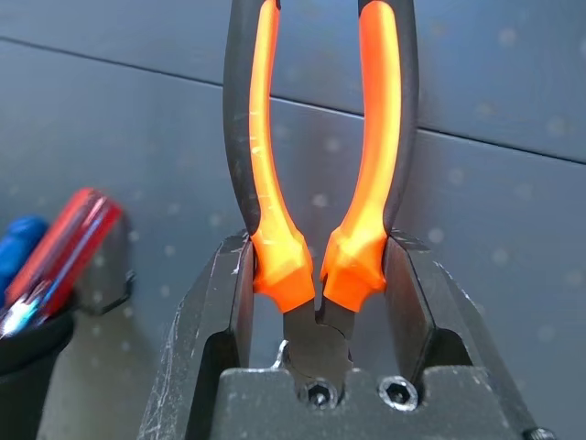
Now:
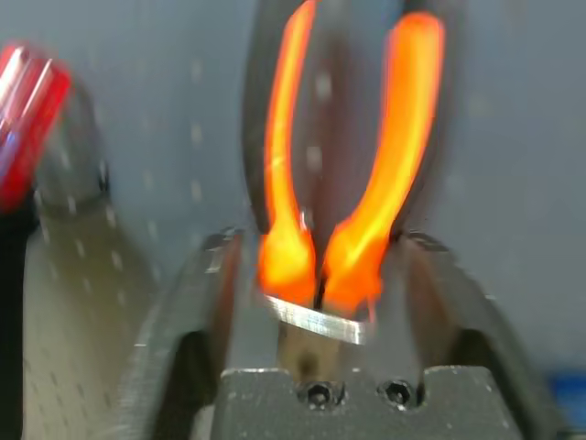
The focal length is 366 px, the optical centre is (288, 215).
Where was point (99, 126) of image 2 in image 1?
[132, 244]
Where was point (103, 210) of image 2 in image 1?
[124, 308]
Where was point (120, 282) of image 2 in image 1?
[126, 368]
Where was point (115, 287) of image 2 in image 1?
[121, 372]
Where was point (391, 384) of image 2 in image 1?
on the gripper
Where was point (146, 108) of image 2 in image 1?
[173, 240]
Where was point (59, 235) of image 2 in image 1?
[81, 320]
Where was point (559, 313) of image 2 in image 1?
out of view
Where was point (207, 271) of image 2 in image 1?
on the gripper
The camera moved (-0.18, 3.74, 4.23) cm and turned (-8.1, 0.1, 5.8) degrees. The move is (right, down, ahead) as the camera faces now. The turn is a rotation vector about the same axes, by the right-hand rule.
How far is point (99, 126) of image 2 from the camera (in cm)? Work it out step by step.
Match in image 1: (132, 244)
Lens distortion: small
Corrected for the turn = (132, 244) rotated by (8.1, -0.1, -5.8) degrees = (133, 208)
Parallax in y = 208 - 126 = 82 px
Pixels from centre = 208 - 215 = -7 px
Depth = (focal length * move down - pixels from centre * move ahead) / parallax = (366 * 3.74 - (-7) * 4.23) / 82 = (1368.84 - (-29.61)) / 82 = 1398.45 / 82 = 17.1 cm
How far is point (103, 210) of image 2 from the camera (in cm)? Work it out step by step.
Match in image 1: (124, 308)
Lens distortion: small
Corrected for the turn = (124, 308) rotated by (8.1, -0.1, -5.8) degrees = (135, 270)
Parallax in y = 270 - 210 = 60 px
Pixels from centre = 270 - 215 = 55 px
Depth = (focal length * move down - pixels from centre * move ahead) / parallax = (366 * 3.74 - 55 * 4.23) / 60 = (1368.84 - 232.65) / 60 = 1136.19 / 60 = 18.9 cm
